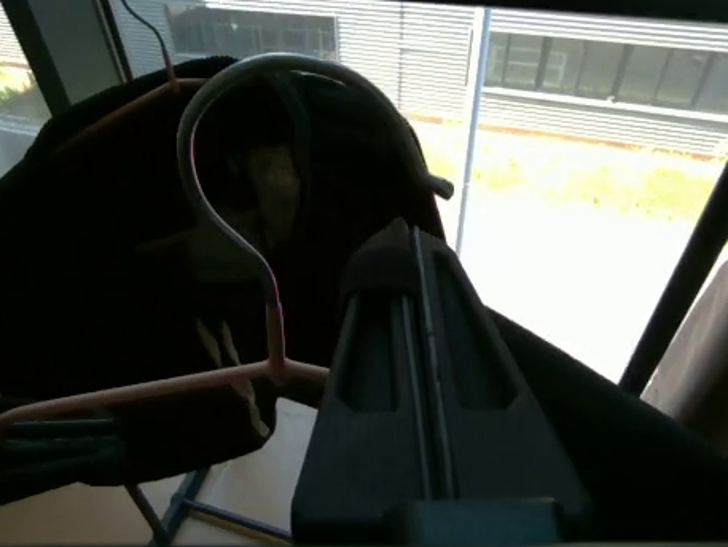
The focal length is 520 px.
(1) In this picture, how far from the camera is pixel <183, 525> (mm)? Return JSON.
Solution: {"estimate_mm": 1251}
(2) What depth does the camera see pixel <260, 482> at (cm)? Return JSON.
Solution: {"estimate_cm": 132}
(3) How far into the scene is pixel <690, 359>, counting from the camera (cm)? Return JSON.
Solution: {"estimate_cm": 82}
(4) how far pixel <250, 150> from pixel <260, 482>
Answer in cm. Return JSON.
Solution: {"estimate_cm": 102}
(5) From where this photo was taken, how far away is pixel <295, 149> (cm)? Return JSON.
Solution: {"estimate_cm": 56}
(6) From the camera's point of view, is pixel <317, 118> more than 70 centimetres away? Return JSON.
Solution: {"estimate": false}
